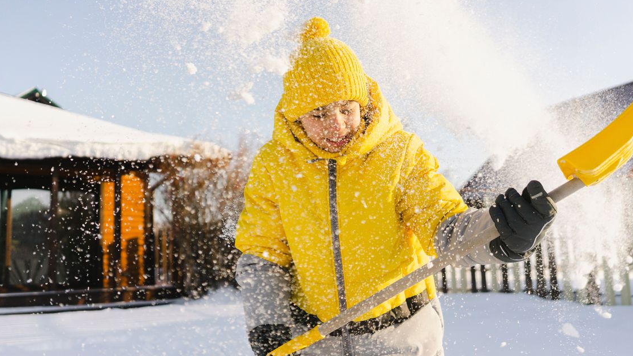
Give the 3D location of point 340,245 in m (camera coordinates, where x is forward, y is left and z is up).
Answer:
(1.46, -0.07, -0.19)

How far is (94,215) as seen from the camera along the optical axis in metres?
11.7

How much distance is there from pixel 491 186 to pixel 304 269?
29.6ft

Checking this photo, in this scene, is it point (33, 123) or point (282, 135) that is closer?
point (282, 135)

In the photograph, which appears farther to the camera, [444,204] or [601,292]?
[601,292]

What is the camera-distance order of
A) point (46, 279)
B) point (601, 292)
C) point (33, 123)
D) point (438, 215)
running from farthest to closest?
point (46, 279) → point (33, 123) → point (601, 292) → point (438, 215)

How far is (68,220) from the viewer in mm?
11541

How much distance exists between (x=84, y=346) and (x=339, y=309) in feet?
16.1

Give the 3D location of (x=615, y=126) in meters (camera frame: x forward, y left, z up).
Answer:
(1.10, -0.64, 0.11)

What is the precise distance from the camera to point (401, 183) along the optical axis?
150 cm

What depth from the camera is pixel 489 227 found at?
47.5 inches

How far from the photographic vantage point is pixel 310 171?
1555mm

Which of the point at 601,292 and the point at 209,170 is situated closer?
the point at 601,292

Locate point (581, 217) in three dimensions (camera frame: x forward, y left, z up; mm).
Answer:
(7874, -4047, -600)

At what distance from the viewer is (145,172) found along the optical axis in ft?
32.7

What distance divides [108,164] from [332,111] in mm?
8919

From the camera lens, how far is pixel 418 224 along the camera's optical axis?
147 cm

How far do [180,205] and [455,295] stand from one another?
18.6ft

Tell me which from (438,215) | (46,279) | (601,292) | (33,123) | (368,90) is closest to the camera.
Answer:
(438,215)

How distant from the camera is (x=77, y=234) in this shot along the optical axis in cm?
1154

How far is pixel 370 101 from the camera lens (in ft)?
5.47

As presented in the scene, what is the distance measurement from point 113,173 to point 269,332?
29.9 feet

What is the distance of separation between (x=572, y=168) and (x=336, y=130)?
26.1 inches
